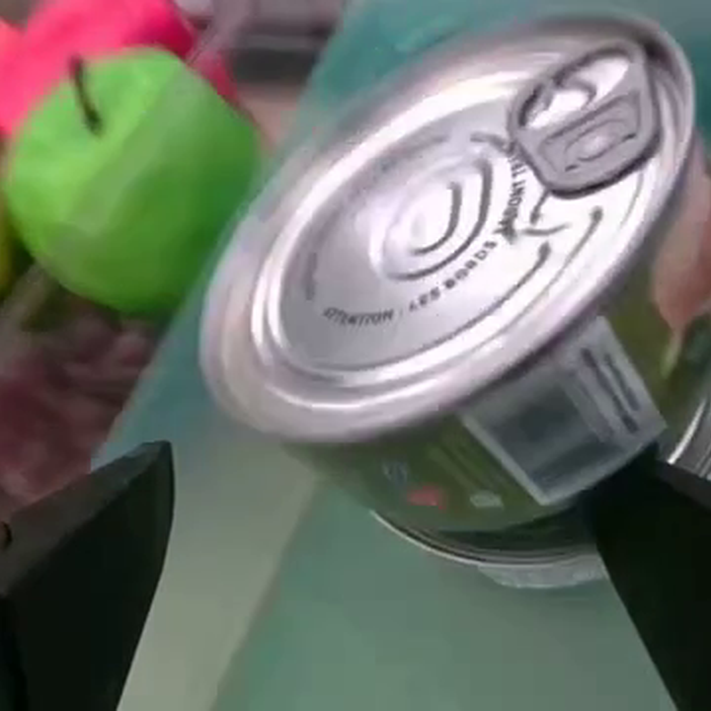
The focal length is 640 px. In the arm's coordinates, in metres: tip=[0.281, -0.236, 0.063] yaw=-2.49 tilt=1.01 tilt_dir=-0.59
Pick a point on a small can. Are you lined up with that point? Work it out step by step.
Small can: at (473, 318)
Where the gripper would land, going straight down: (377, 470)
Offset right in the image ~ 0.026 m
Offset up in the image ~ 0.006 m
Image right, in the arm's axes = (cos(yaw), sin(yaw)) = (cos(-2.49), sin(-2.49)) = (-0.795, -0.606)
Image up, in the arm's axes = (-sin(yaw), cos(yaw)) = (0.606, -0.795)
Move = offset right * image right + offset up * image up = 0.026 * (-0.795, -0.606) + 0.006 * (0.606, -0.795) = (-0.017, -0.021) m
New position = tip + move = (0.281, -0.236) + (-0.017, -0.021) = (0.264, -0.257) m
Distance to move = sqrt((-0.017)**2 + (-0.021)**2) = 0.027 m
Lined up (within 0.02 m)? 0.027 >= 0.02, so no
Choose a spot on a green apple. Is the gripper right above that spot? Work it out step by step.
Green apple: at (135, 149)
Where the gripper would land, going straight down: (377, 470)
Offset right in the image ~ -0.059 m
Offset up in the image ~ 0.099 m
Image right, in the arm's axes = (cos(yaw), sin(yaw)) = (cos(-2.49), sin(-2.49)) = (-0.795, -0.606)
Image up, in the arm's axes = (-sin(yaw), cos(yaw)) = (0.606, -0.795)
Move = offset right * image right + offset up * image up = -0.059 * (-0.795, -0.606) + 0.099 * (0.606, -0.795) = (0.107, -0.043) m
New position = tip + move = (0.281, -0.236) + (0.107, -0.043) = (0.388, -0.279) m
Distance to move = sqrt(0.107**2 + (-0.043)**2) = 0.115 m
Lined up (within 0.02 m)? 0.115 >= 0.02, so no
